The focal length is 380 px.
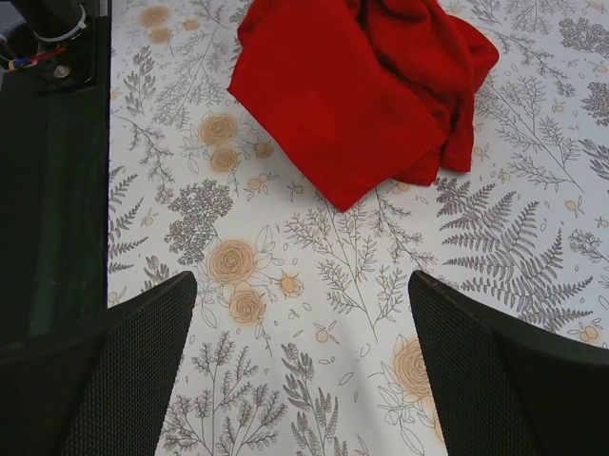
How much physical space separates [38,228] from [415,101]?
35.3cm

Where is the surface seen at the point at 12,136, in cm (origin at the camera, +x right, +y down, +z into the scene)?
(-31.7, -10.4, 40.1)

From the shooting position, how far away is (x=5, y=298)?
1.047 feet

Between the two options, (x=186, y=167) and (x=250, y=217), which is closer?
(x=250, y=217)

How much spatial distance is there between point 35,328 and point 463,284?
13.76 inches

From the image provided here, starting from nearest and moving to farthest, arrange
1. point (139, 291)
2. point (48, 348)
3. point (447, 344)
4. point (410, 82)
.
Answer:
point (48, 348)
point (447, 344)
point (410, 82)
point (139, 291)

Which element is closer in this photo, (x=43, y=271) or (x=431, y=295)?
(x=431, y=295)

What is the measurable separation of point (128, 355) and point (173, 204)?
270 mm

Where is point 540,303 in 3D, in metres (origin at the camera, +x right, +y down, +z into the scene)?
(0.178, 0.054, 0.280)

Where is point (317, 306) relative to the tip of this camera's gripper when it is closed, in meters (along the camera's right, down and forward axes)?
(0.011, 0.039, 0.145)

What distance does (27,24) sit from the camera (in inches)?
16.92

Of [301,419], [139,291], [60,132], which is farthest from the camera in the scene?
[60,132]

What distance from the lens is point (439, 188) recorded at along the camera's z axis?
1.080 feet

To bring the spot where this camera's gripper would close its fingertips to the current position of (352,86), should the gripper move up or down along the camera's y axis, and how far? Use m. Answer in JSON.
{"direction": "up", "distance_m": 0.126}

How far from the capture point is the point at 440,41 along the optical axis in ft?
0.880

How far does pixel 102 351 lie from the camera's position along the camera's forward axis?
0.082m

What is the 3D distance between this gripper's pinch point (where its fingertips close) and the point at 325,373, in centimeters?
15.0

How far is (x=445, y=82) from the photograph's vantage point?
27.3cm

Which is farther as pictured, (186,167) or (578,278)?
(186,167)

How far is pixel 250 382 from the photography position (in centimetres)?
27.4

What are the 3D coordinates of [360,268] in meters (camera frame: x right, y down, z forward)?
(0.045, 0.029, 0.304)

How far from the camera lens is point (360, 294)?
0.967 feet

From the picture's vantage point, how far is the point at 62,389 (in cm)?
6.9

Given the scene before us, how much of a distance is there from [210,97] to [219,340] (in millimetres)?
257

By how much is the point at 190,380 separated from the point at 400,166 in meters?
0.233

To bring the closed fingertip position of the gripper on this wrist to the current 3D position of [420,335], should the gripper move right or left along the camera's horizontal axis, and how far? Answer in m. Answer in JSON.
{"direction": "right", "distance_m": 0.043}

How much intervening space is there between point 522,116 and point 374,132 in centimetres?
17.1
